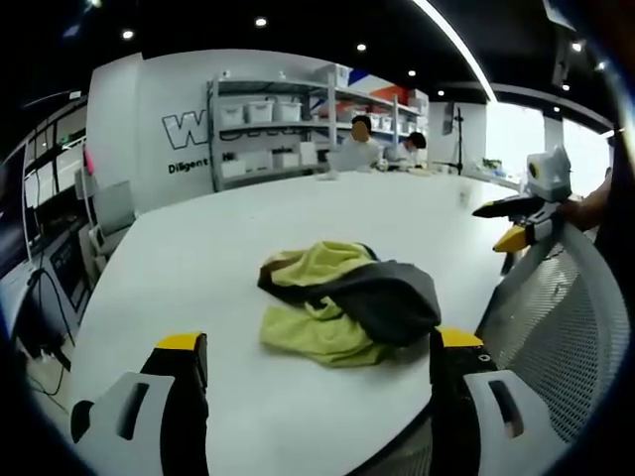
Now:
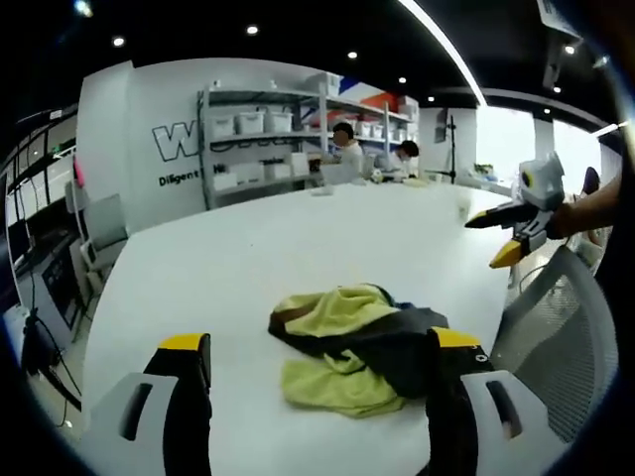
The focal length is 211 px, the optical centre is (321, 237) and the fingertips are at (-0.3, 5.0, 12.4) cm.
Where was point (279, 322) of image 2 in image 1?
[267, 274]
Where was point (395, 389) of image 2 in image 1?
[370, 336]
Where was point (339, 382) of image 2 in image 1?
[315, 327]
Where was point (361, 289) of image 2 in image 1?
[346, 244]
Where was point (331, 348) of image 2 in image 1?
[312, 296]
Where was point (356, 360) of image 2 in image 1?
[333, 306]
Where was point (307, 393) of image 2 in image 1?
[281, 335]
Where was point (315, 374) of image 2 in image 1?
[292, 319]
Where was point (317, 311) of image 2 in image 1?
[302, 262]
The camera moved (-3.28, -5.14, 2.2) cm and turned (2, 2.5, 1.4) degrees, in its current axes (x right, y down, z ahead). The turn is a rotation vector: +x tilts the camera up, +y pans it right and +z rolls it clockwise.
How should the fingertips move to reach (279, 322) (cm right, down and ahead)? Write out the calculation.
Same point in image 1: (267, 274)
Lens distortion: too large to triangulate
Estimated depth ≈ 27.1 cm
Right of the camera ≈ -5.7 cm
Down from the camera ≈ 11.8 cm
Offset = (right, down, depth) - fingertips = (-5.7, 11.8, 27.1) - (-0.3, 5.0, 12.4) = (-5.4, 6.8, 14.7) cm
Between the fingers? no
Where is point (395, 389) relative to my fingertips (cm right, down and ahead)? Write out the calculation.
Same point in image 1: (370, 336)
Lens distortion: too large to triangulate
Estimated depth ≈ 15.6 cm
Right of the camera ≈ 7.2 cm
Down from the camera ≈ 14.7 cm
Offset = (right, down, depth) - fingertips = (7.2, 14.7, 15.6) - (-0.3, 5.0, 12.4) = (7.5, 9.7, 3.2) cm
Between the fingers? no
